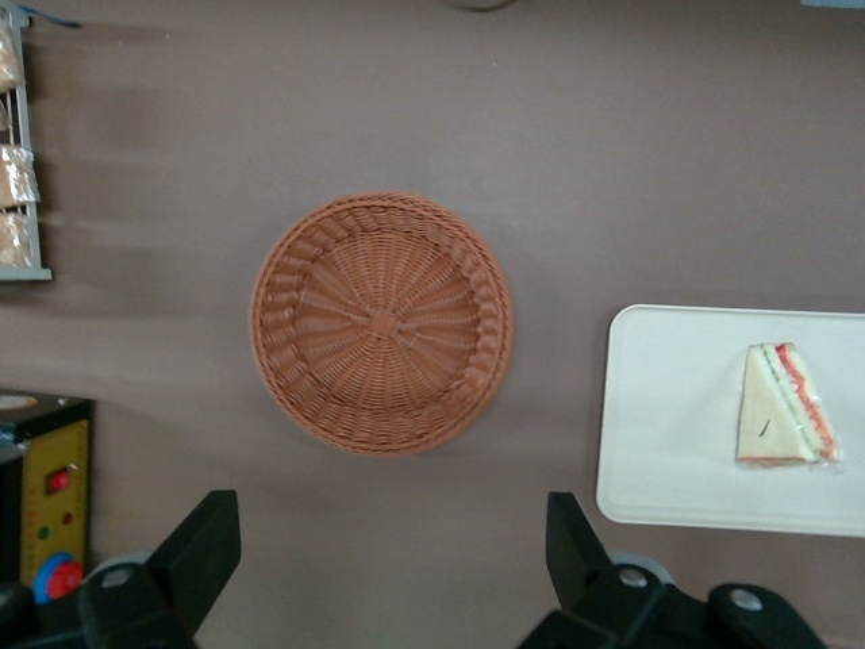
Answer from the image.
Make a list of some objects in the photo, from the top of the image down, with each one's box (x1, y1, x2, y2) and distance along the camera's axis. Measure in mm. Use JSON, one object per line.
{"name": "brown wicker basket", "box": [251, 193, 512, 454], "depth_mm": 618}
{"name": "white tray", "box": [597, 304, 865, 537], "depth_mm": 618}
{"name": "yellow black control box", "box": [0, 388, 93, 603], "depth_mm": 581}

